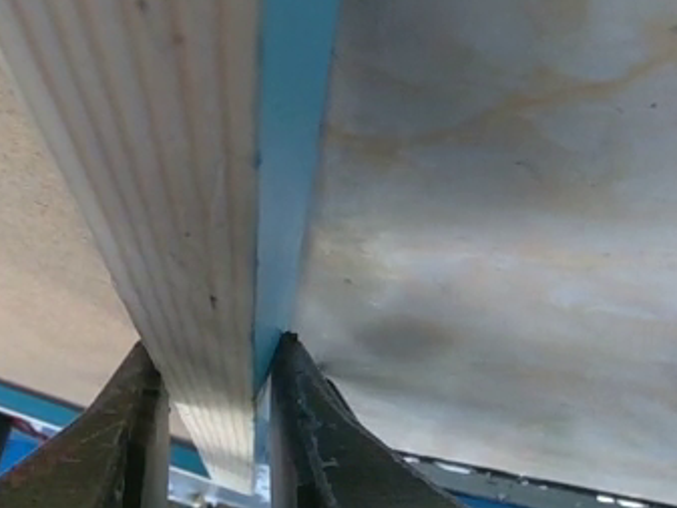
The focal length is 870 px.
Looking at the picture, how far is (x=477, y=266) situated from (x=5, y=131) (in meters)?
0.084

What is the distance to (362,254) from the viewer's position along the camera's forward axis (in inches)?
6.32

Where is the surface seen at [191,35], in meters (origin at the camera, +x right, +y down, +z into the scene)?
(-0.011, -0.016, 0.064)

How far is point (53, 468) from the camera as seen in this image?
0.280 feet

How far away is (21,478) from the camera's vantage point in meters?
0.083

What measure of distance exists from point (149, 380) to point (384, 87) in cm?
5.1

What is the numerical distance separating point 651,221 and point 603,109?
0.028 meters

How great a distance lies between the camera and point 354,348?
22.7 centimetres

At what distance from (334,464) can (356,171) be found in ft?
0.167

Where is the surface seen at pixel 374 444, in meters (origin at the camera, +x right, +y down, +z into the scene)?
(0.004, 0.021, 0.097)

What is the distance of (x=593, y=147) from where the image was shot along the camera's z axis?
0.107 m

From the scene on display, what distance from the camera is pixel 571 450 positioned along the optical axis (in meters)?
0.284

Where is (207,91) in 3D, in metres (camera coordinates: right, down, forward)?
(-0.011, -0.013, 0.070)

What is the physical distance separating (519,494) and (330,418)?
28.5 centimetres

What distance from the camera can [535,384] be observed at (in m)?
0.216

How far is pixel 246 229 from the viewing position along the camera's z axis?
3.56 inches

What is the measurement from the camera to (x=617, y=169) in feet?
0.363

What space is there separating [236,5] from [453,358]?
162mm
